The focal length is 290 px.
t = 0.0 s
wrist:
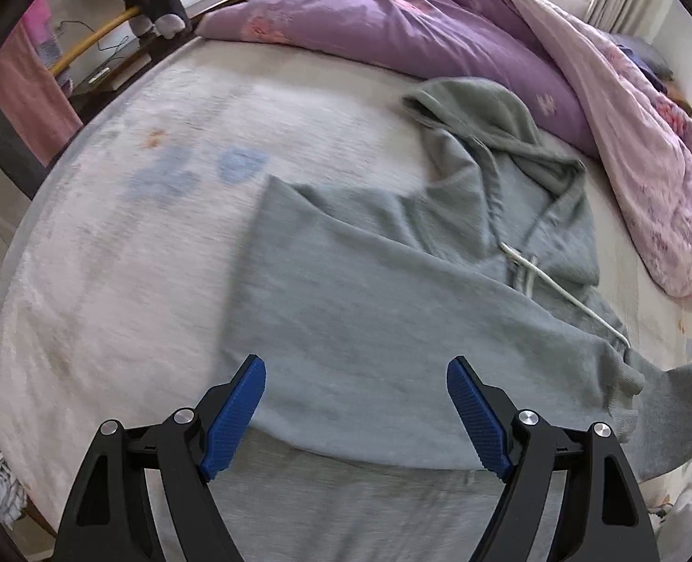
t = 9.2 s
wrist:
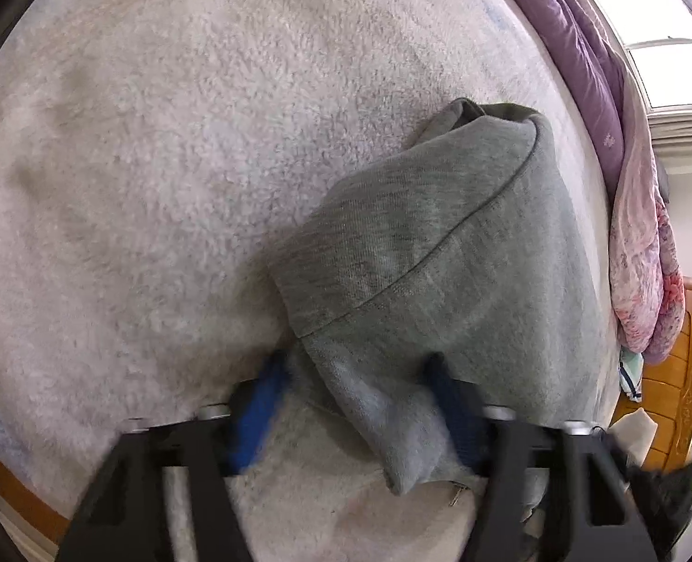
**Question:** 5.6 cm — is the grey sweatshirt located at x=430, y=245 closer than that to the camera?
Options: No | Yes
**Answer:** No

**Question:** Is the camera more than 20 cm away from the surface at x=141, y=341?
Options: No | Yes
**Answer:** No

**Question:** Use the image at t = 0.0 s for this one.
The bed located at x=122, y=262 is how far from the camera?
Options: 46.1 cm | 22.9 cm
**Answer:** 22.9 cm

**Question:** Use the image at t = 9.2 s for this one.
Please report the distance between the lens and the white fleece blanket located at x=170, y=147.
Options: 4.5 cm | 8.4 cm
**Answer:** 8.4 cm

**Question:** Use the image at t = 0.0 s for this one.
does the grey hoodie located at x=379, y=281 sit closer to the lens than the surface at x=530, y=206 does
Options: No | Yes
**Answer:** Yes

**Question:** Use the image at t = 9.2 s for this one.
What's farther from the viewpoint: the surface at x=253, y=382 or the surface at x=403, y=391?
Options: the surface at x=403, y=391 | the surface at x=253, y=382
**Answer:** the surface at x=403, y=391

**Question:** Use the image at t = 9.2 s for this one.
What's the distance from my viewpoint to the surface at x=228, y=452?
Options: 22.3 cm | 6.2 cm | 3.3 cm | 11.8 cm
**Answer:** 6.2 cm

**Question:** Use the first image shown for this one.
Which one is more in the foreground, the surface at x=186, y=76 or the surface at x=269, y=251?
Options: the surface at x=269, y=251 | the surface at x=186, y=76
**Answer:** the surface at x=269, y=251

